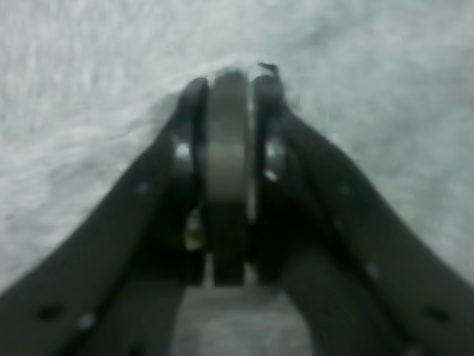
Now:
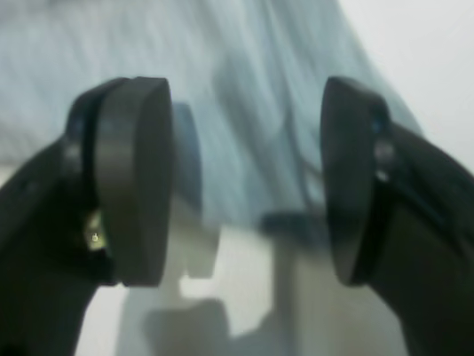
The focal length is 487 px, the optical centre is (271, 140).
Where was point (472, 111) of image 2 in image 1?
out of view
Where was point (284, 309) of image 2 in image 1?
out of view
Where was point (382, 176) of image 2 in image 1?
on the gripper
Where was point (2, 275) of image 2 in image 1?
on the gripper
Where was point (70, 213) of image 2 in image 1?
on the gripper
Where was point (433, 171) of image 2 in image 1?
on the gripper
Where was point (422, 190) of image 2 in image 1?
on the gripper
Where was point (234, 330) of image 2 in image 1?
out of view
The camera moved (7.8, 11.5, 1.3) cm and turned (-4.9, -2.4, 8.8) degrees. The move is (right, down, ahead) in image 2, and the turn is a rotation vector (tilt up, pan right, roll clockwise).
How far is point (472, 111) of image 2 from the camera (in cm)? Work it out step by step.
In image 1: out of view, so can't triangulate
Depth by eye: about 14.8 cm
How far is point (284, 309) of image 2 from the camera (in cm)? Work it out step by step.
In image 1: out of view, so can't triangulate
Depth by eye: about 14.8 cm
